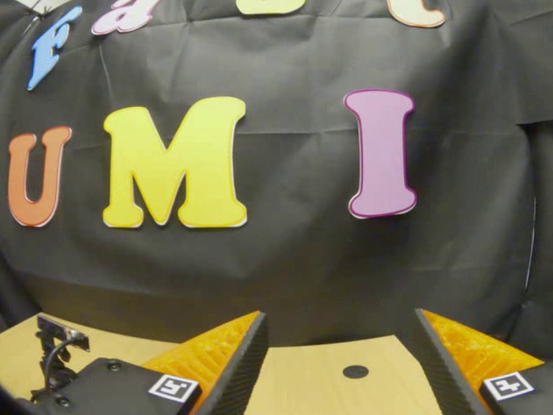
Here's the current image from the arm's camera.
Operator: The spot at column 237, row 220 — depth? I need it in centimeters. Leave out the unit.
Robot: 64.7
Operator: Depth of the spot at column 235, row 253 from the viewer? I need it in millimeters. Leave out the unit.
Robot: 648
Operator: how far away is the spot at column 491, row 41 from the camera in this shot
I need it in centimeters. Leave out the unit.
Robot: 59.9
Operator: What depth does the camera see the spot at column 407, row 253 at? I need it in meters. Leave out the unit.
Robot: 0.645
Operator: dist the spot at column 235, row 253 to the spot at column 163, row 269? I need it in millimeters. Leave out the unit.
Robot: 191
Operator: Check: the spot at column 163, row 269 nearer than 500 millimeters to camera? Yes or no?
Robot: No
